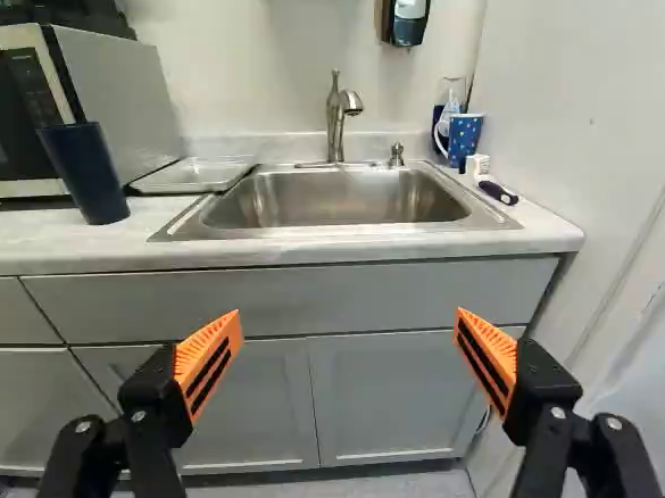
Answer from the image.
Out of the white countertop located at (312, 250) and the stainless sink located at (337, 206), the one further from the camera is the stainless sink.
Out of the spot at pixel (365, 134) and the spot at pixel (653, 308), the one further from the camera is the spot at pixel (365, 134).
Out of the spot at pixel (407, 433) and the spot at pixel (643, 172), the one further from the camera is the spot at pixel (407, 433).
Out of the spot at pixel (206, 41) and the spot at pixel (374, 393), the one further from the camera is the spot at pixel (206, 41).
From the look of it, the spot at pixel (450, 412) is sixty-one centimetres from the camera.
The distance from the white countertop located at (312, 250) to the stainless sink located at (337, 206) is forty-two centimetres.
